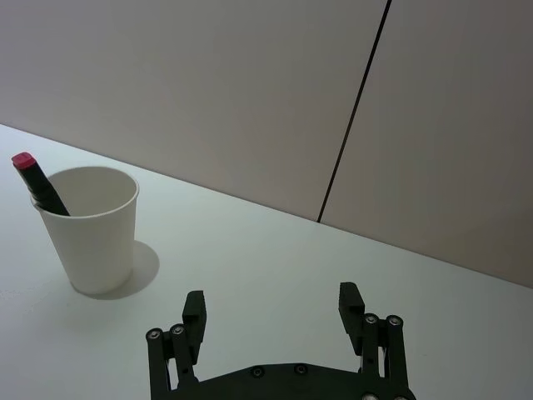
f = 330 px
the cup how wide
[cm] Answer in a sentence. I'd estimate 8.1 centimetres.
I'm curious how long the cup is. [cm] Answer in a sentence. It's 13.0 centimetres long.
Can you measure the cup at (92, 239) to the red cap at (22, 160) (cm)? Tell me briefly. Somewhere around 8.3 centimetres.
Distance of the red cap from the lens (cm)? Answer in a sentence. That's 24.1 centimetres.
